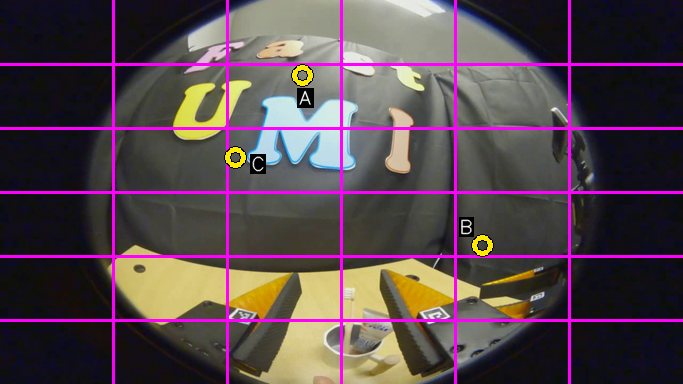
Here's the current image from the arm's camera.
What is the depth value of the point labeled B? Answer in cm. The point labeled B sits 68.4 centimeters from the camera.
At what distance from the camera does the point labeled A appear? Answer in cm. In camera coordinates, the point labeled A has a depth of 57.6 centimeters.
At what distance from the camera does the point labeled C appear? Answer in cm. The depth of the point labeled C is 52.5 centimeters.
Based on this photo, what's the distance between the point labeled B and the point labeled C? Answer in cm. In the real scene, the point labeled B and the point labeled C are separated by 129.0 centimeters, point to point.
